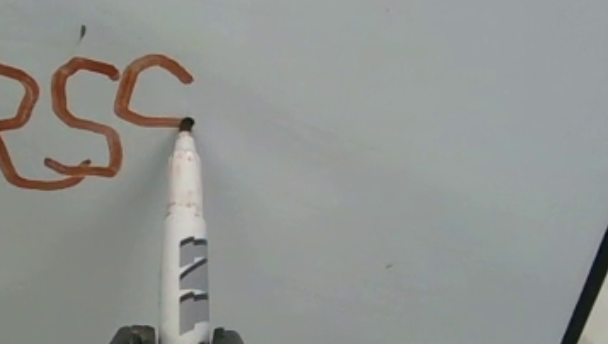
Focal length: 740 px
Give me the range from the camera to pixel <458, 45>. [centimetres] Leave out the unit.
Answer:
18.8
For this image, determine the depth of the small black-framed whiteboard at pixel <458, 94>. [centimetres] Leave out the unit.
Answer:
19.6
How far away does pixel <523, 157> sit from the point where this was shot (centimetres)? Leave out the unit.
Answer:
21.0
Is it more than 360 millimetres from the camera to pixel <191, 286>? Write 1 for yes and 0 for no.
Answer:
0
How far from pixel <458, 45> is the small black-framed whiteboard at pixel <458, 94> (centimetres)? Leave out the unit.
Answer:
1.3
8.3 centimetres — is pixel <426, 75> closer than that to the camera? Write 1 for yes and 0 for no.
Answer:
0
